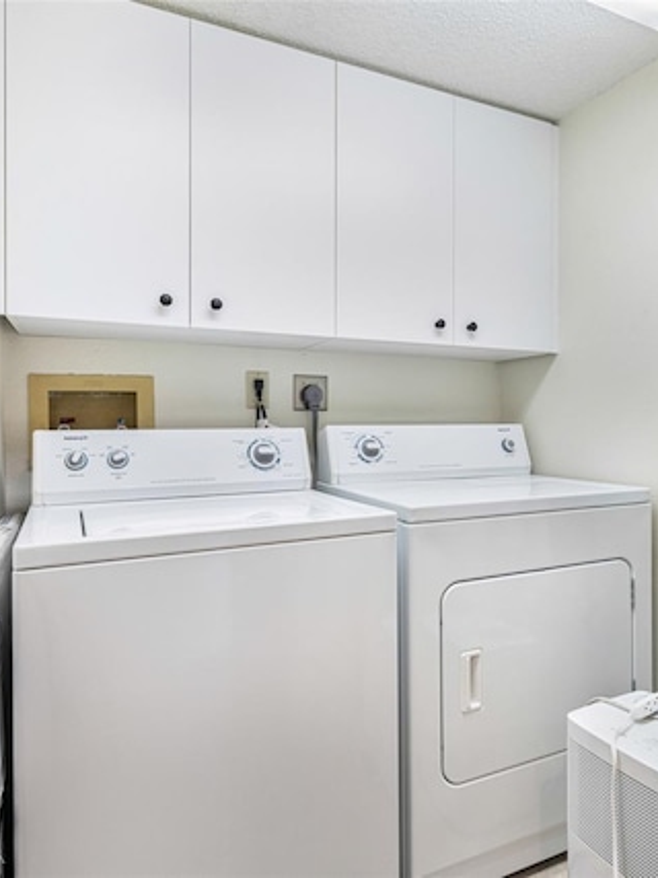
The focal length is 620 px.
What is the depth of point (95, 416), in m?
1.869
